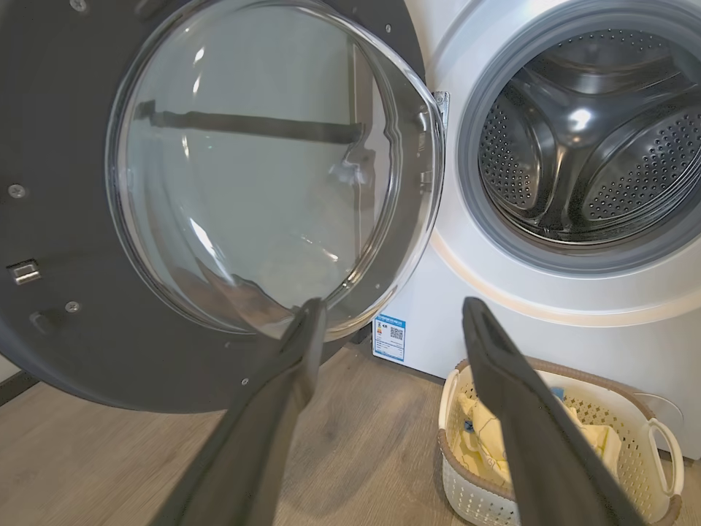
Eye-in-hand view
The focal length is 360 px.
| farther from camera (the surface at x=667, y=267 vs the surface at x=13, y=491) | The surface at x=13, y=491. |
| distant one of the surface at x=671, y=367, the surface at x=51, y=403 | The surface at x=51, y=403. |
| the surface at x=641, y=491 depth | 41.4 centimeters. |
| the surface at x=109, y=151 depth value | 21.9 centimeters. |
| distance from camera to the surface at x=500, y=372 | 6.6 centimeters. |
